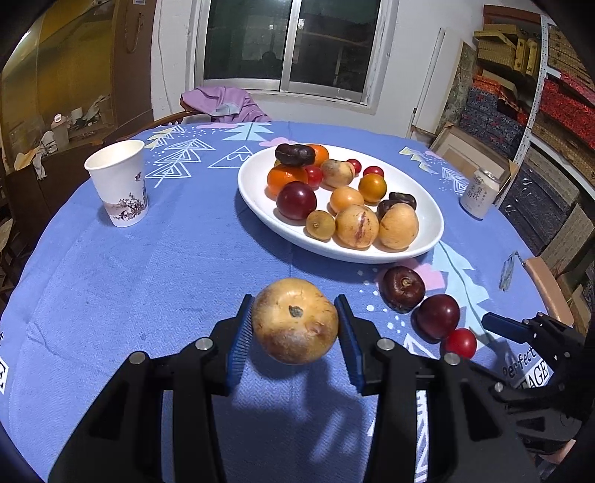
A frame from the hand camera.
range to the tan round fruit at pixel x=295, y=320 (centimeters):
10
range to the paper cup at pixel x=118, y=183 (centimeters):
17
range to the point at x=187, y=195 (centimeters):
27
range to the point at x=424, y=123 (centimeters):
124
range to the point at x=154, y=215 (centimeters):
23
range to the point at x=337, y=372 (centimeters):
14
